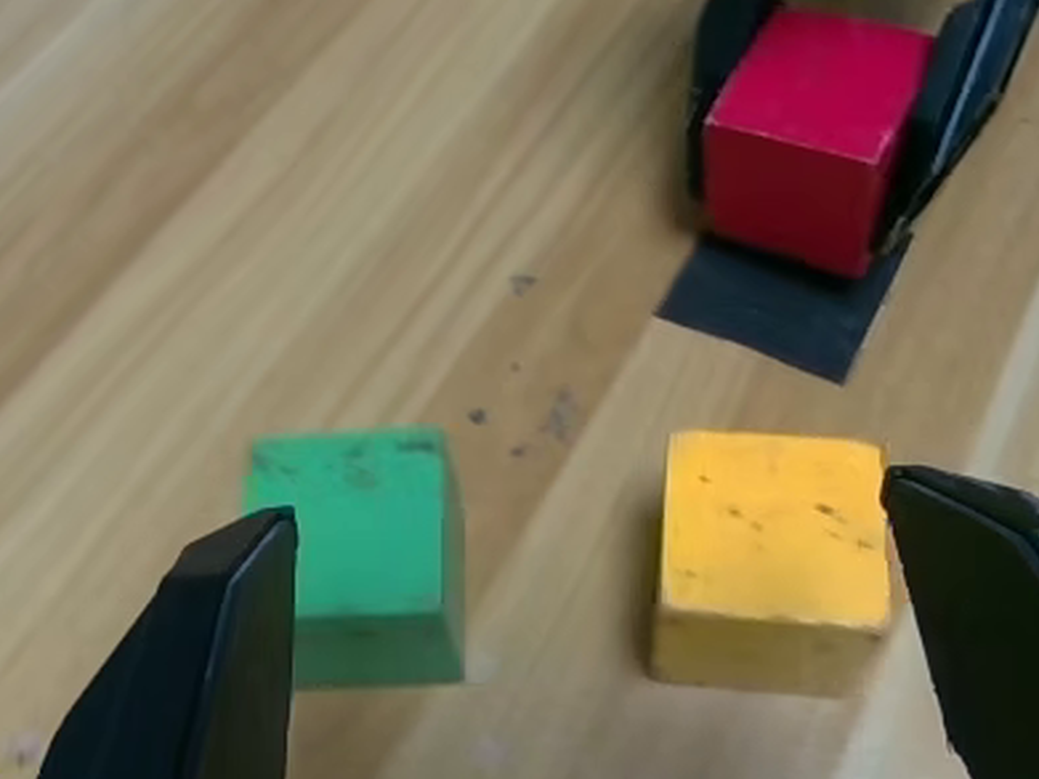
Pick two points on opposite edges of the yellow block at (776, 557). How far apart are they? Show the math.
Real size ≈ 5.0 cm
Endpoints: (766, 687), (786, 437)
Size in pixels = √((786 - 766)² + (687 - 437)²) = 251 px
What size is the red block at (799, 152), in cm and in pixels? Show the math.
Real size ≈ 5.6 cm
Endpoints: (771, 248), (839, 16)
Size in pixels = √((839 - 771)² + (248 - 16)²) = 242 px
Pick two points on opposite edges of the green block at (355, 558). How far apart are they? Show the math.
Real size ≈ 5.1 cm
Endpoints: (351, 433), (359, 683)
Size in pixels = √((359 - 351)² + (683 - 433)²) = 250 px
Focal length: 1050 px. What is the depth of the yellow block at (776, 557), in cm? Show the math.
Distance = focal length × real size / size in pixels = 1050 × 5.0 / 251 = 20.9 cm
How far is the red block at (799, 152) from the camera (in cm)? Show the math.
Distance = focal length × real size / size in pixels = 1050 × 5.6 / 242 = 24.3 cm
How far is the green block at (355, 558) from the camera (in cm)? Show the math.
Distance = focal length × real size / size in pixels = 1050 × 5.1 / 250 = 21.4 cm
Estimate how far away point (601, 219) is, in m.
0.283
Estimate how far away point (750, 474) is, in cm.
20.2
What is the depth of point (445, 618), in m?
0.193
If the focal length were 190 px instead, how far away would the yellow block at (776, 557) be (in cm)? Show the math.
Distance = focal length × real size / size in pixels = 190 × 5.0 / 251 = 3.8 cm
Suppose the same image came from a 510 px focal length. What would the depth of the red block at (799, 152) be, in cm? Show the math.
Distance = focal length × real size / size in pixels = 510 × 5.6 / 242 = 11.8 cm
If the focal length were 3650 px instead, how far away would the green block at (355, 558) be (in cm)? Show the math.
Distance = focal length × real size / size in pixels = 3650 × 5.1 / 250 = 74.5 cm
